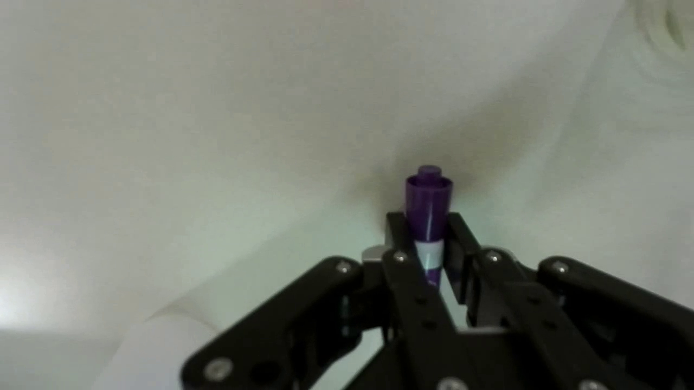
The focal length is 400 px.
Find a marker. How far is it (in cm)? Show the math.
Position in the image: (427, 186)
Edge pixels: (408, 222), (445, 227)
Span in pixels = √((445 - 408)² + (227 - 222)²) = 37 px
Physical span ≈ 1.5 cm
Depth = focal length × physical span / span in pixels = 400 × 1.5 / 37 = 16.2 cm
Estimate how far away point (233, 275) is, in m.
0.190
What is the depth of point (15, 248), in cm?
17.9
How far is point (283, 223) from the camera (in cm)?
18.2
